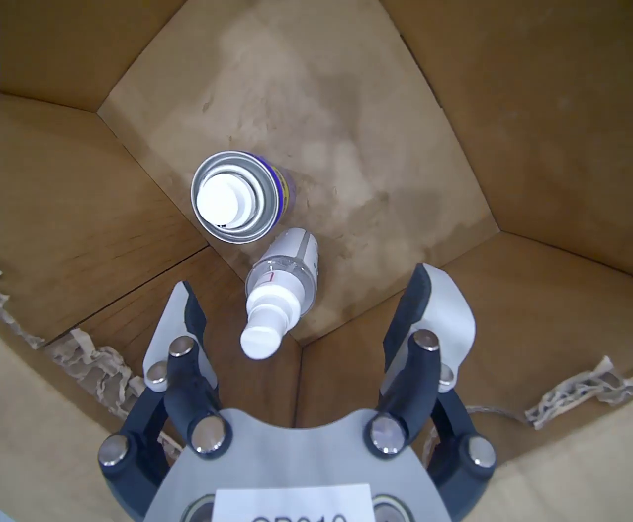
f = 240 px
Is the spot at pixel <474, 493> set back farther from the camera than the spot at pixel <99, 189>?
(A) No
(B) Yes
A

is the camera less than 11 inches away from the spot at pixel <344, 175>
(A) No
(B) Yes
B

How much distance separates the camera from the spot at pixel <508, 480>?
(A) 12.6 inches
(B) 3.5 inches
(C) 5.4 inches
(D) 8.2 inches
B

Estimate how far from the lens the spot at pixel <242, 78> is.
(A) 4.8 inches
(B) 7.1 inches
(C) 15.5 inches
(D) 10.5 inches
B

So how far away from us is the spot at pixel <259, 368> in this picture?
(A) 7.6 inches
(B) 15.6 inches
A

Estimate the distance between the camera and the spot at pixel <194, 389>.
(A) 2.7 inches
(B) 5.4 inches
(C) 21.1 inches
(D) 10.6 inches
A

